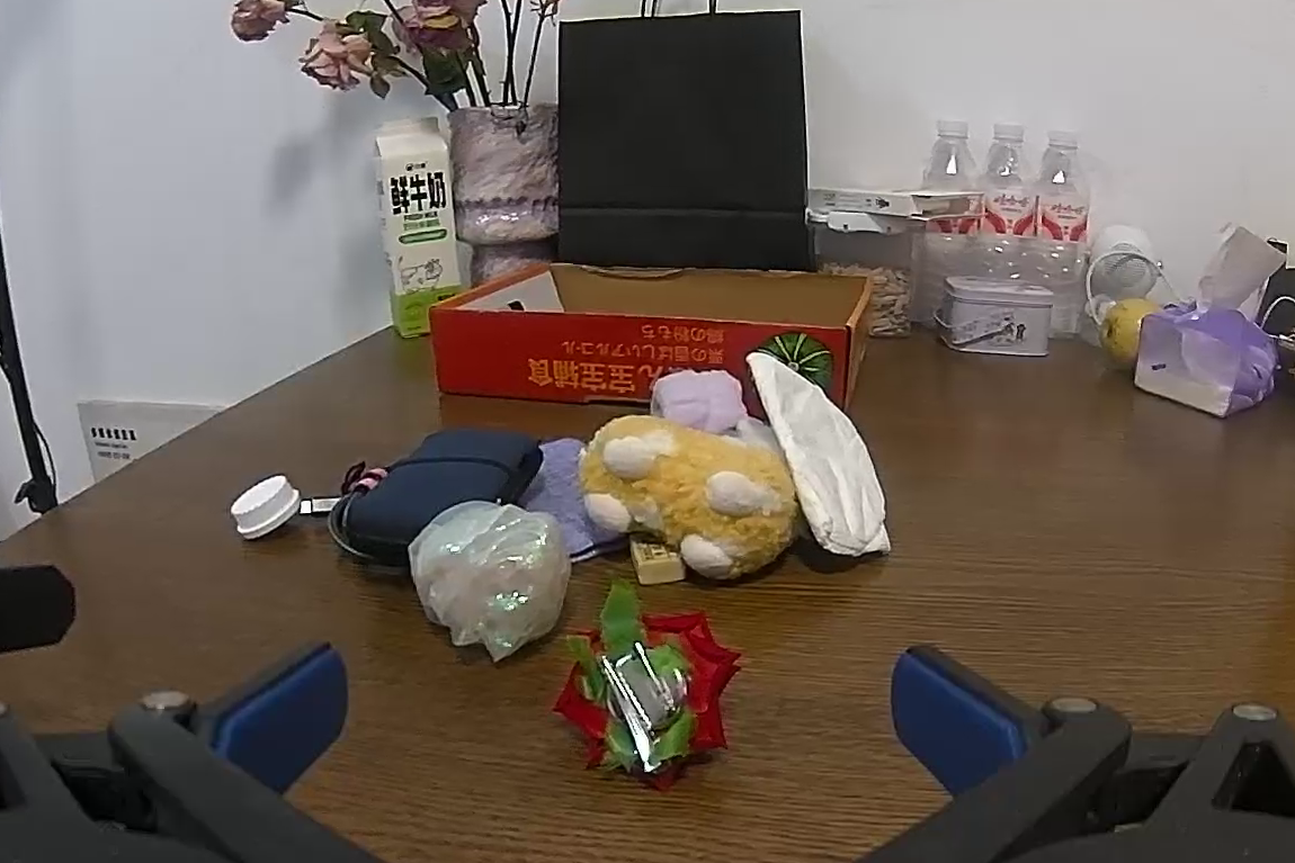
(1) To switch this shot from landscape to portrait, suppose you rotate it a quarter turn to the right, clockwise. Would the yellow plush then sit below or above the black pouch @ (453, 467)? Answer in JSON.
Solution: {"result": "below"}
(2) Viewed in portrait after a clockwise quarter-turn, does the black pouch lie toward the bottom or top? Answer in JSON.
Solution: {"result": "top"}
